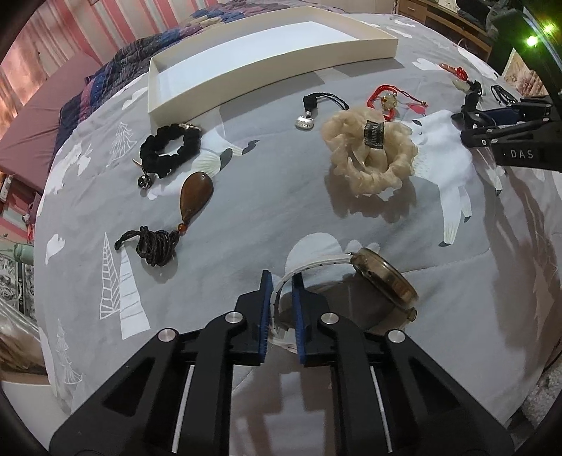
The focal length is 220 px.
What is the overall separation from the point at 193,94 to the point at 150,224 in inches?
5.05

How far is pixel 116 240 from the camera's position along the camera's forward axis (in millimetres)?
155

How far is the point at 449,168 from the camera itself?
5.48 inches

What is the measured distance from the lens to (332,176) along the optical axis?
0.489ft

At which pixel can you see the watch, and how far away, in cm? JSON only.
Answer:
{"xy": [382, 280], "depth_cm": 8.7}

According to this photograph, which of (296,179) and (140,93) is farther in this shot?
(140,93)

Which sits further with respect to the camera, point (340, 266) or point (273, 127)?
point (273, 127)

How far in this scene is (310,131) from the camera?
168 mm

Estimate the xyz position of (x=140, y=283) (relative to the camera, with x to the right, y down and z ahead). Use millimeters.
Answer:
(-108, 46, 138)

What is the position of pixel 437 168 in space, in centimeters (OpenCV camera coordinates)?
(12.9, -4.6, 14.1)

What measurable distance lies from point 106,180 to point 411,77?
1.281ft

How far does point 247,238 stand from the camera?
0.14 meters

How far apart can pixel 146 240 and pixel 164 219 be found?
2.5 centimetres

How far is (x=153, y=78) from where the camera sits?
0.749 feet

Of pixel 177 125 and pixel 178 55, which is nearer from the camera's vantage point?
pixel 177 125

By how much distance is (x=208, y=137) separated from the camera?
0.593ft

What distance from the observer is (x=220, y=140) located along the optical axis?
177mm

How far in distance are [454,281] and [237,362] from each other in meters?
0.14
